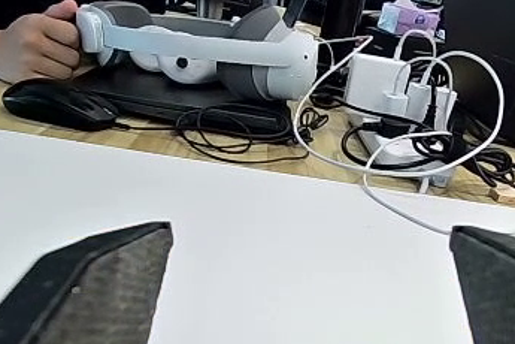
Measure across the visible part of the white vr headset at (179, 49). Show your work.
Real size ≈ 27.9 cm
Opposite edges: (83, 47), (317, 54)
Size in pixels = √((317 - 83)² + (54 - 47)²) = 234 px
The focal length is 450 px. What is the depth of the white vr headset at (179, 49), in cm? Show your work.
Distance from the camera = focal length · real size / size in pixels = 450 · 27.9 / 234 = 53.7 cm
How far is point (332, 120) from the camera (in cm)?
68.4
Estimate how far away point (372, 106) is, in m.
0.581
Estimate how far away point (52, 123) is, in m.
0.473
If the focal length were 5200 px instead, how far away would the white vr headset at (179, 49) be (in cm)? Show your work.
Distance from the camera = focal length · real size / size in pixels = 5200 · 27.9 / 234 = 620.0 cm
